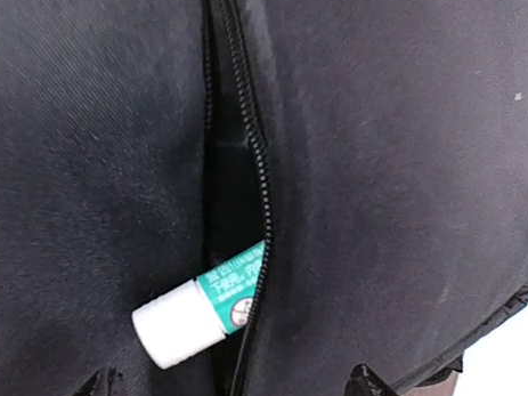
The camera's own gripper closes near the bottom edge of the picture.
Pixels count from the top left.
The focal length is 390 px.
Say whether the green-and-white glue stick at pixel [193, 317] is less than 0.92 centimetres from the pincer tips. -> no
